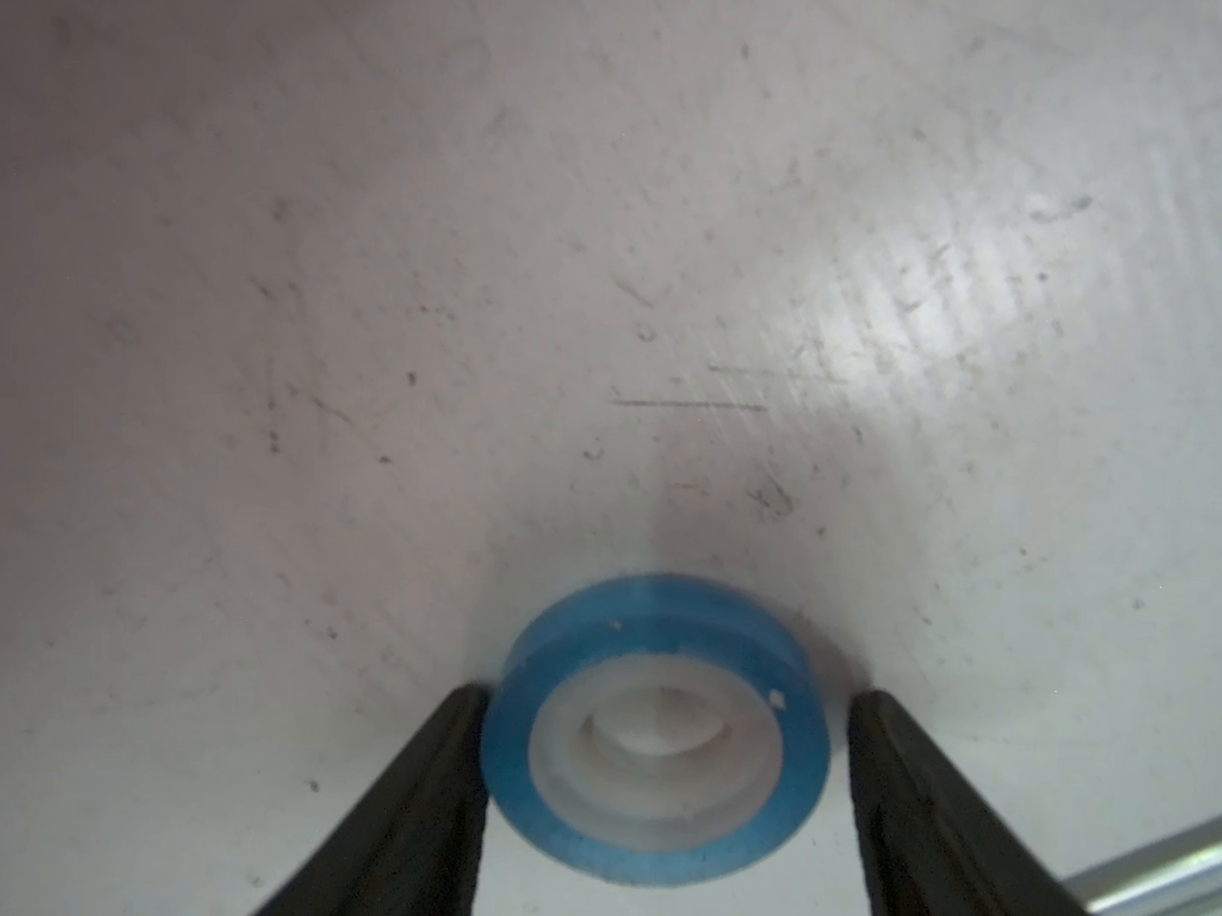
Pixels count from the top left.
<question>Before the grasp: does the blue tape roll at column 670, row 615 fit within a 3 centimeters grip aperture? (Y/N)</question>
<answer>N</answer>
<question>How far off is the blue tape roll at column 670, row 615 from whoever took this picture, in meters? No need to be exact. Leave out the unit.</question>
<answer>0.08</answer>
